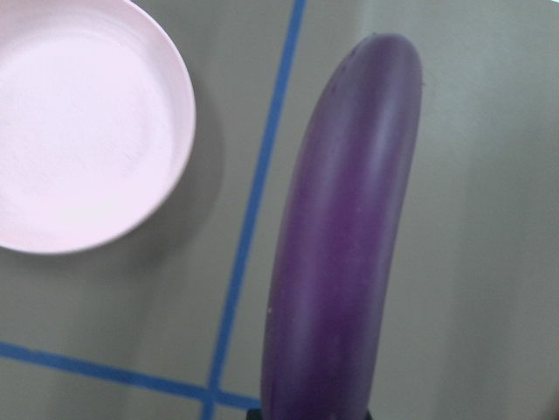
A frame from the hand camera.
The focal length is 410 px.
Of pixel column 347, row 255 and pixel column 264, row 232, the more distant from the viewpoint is pixel column 264, row 232.
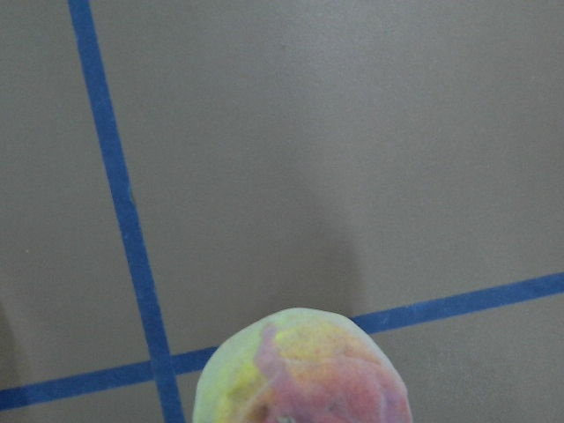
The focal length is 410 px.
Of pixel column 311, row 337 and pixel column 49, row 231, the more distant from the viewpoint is pixel column 49, row 231.
